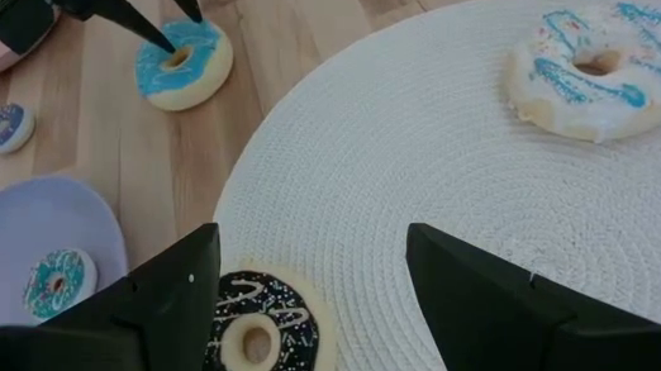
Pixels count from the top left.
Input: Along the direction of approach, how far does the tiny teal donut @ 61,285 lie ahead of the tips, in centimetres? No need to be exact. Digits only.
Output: 13
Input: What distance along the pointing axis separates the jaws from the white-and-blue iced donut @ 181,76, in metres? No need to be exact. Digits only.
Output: 0.22
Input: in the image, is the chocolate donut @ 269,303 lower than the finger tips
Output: Yes.
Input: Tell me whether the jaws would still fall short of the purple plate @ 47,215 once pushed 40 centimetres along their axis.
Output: No.
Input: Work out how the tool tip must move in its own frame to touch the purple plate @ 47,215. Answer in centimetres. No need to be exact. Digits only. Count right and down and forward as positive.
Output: -18, 9, 18
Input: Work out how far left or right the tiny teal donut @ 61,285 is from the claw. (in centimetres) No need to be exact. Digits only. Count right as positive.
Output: -15
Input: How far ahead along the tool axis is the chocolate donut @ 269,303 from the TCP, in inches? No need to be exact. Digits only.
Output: 3
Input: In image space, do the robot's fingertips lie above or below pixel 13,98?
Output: Below.
